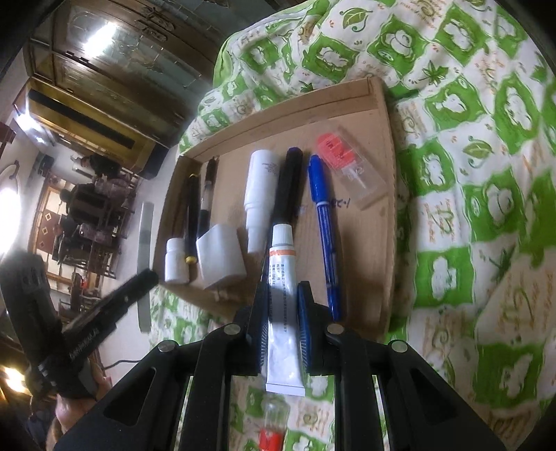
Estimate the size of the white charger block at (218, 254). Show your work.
Physical size: about 6.0 cm
Opposite edges: (212, 227), (226, 286)
Apparent size = sqrt((226 - 212)^2 + (286 - 227)^2) = 61 px
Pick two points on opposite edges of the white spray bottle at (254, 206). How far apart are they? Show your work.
Physical size: about 2.7 cm
Opposite edges: (243, 205), (273, 209)
Apparent size = sqrt((273 - 243)^2 + (209 - 205)^2) = 30 px
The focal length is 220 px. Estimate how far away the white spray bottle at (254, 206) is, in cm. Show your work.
Distance = focal length * physical size / apparent size = 220 * 2.7 / 30 = 19.8 cm
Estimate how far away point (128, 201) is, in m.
2.508
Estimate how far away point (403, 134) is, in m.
0.131
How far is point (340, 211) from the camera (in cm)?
16.3
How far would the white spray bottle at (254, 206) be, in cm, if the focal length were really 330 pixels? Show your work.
Distance = focal length * physical size / apparent size = 330 * 2.7 / 30 = 29.7 cm
